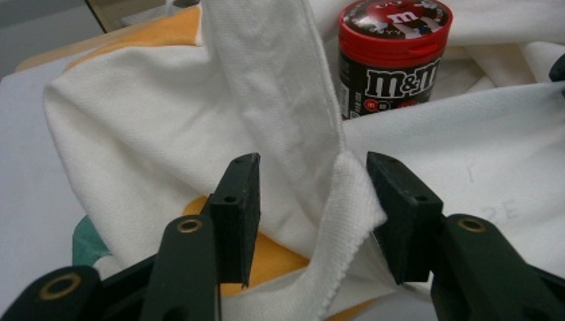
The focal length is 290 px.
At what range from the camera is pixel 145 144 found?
15.3 cm

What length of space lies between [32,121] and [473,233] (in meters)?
0.359

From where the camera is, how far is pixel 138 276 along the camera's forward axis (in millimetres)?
65

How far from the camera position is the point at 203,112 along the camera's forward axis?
6.63 inches

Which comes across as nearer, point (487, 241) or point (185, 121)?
point (487, 241)

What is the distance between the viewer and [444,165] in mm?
152

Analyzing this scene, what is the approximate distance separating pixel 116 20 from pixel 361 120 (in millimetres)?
1419

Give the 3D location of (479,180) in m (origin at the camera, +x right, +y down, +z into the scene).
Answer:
(0.096, 0.010, 0.140)

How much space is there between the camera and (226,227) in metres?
0.075

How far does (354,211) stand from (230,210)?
0.109 feet

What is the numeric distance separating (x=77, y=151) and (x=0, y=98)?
0.961 feet

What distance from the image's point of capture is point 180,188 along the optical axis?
0.536 feet

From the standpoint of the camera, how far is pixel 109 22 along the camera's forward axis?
1.201 meters

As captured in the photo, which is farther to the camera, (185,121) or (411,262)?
(185,121)

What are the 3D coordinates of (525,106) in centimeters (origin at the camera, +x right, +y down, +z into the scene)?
(12.8, -2.8, 15.1)

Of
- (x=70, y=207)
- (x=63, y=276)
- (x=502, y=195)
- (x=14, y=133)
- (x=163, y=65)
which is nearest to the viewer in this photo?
(x=63, y=276)

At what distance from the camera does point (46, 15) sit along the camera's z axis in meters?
1.080

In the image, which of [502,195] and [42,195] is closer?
[502,195]

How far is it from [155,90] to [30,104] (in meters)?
0.236

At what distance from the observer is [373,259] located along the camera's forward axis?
3.61 inches

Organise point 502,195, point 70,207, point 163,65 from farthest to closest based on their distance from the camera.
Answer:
point 70,207 > point 163,65 > point 502,195

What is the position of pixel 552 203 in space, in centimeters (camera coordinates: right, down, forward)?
(11.9, 1.9, 12.7)

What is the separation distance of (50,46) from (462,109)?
58.00 inches
